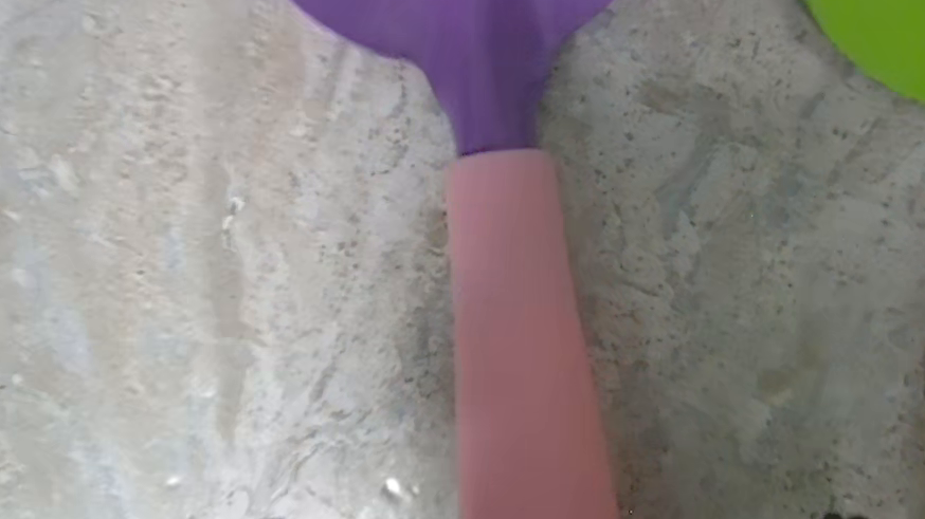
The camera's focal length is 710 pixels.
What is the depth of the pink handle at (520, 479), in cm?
9.5
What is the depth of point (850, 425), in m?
0.11
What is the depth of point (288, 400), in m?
0.12
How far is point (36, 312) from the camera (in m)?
0.12
